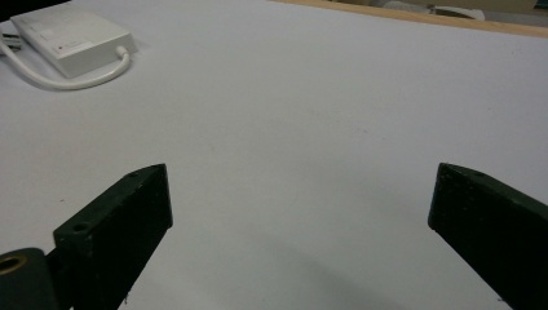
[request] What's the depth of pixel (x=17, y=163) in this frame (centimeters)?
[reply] 21.8
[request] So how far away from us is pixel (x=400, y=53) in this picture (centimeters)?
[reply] 30.1
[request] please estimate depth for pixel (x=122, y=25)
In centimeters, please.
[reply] 42.5
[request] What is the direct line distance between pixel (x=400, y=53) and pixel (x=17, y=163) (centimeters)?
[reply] 36.6
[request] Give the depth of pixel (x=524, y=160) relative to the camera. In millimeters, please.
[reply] 186
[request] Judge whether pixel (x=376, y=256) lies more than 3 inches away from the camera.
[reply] yes
